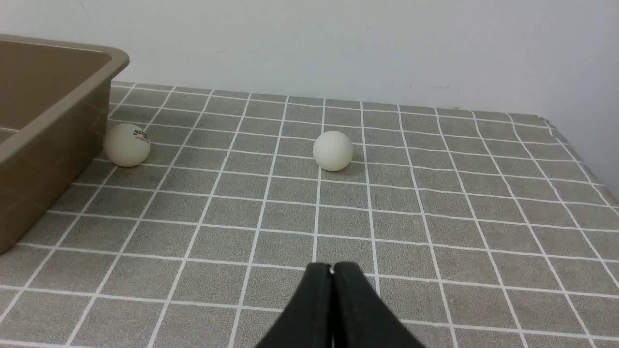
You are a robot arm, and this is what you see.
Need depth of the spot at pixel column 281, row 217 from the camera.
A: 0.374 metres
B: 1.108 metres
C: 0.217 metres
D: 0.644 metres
A
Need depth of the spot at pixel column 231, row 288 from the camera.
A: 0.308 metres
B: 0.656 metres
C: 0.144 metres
A
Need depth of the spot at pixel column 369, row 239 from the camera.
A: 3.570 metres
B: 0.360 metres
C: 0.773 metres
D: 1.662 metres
B
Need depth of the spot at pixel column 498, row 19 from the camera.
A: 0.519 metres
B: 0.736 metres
A
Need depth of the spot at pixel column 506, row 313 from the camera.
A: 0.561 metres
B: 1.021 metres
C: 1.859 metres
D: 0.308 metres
D
